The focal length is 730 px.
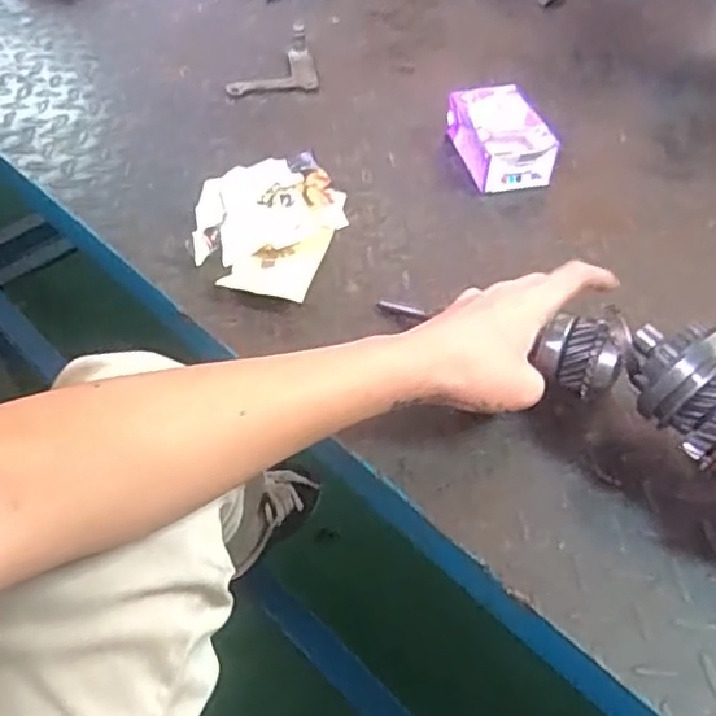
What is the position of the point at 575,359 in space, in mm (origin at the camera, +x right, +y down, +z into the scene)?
(135, 2, 477)

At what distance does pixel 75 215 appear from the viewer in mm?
611

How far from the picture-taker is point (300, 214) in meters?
0.597

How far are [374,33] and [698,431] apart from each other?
61.1 cm

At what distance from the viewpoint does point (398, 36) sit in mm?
857

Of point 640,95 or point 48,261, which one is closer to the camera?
point 640,95

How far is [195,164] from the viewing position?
68.1 cm

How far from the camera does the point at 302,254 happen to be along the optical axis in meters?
0.576

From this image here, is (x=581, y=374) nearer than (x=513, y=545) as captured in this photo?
No

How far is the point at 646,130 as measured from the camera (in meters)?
0.721

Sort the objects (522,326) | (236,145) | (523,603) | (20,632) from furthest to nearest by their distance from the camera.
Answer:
(236,145) → (522,326) → (523,603) → (20,632)

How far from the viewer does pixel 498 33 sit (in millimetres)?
871

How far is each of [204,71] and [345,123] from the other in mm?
175

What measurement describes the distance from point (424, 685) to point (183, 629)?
0.487 metres

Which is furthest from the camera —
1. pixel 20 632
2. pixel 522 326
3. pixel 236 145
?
pixel 236 145

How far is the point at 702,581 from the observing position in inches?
16.46

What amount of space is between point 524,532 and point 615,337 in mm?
135

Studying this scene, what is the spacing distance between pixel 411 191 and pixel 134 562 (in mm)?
419

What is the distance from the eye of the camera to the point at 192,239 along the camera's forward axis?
58.0 cm

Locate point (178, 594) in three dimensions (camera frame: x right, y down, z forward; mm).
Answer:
(-98, 129, 387)

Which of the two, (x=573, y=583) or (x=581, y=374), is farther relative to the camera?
(x=581, y=374)

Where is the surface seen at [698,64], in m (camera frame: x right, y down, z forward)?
(0.350, -0.303, 0.825)

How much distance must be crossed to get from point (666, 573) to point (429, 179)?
1.289 ft
